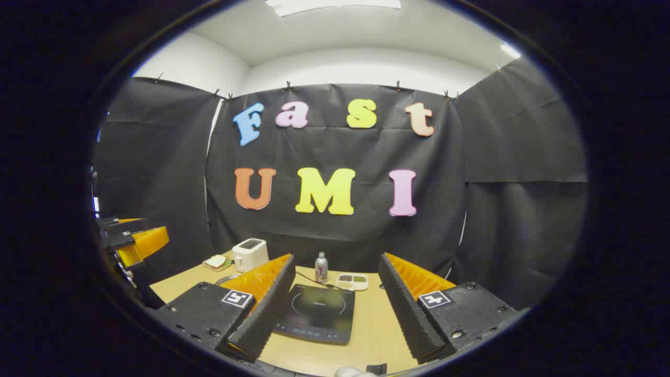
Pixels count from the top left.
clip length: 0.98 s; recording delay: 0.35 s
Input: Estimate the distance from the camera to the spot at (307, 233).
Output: About 39.9 inches.
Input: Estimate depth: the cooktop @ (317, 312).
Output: About 18.1 inches.
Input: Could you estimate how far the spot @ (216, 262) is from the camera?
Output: About 27.3 inches.
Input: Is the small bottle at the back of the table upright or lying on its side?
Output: The bottle is standing upright.
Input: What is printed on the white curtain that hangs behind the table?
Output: The curtain is black, not white; colourful letters are on it.
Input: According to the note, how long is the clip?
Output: 0.98 s
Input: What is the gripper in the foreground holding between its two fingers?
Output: Nothing
